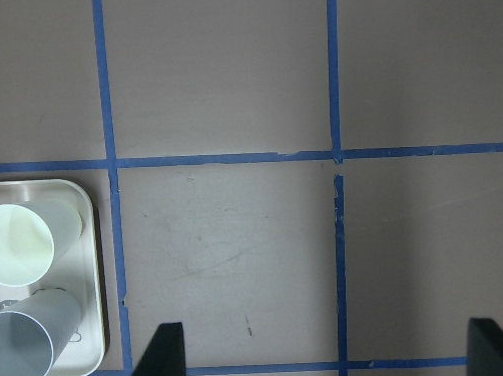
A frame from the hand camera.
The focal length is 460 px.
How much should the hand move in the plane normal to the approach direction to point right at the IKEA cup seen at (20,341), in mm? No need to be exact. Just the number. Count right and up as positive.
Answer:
(-278, -151)
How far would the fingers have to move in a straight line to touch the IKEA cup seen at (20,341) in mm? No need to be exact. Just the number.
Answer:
426
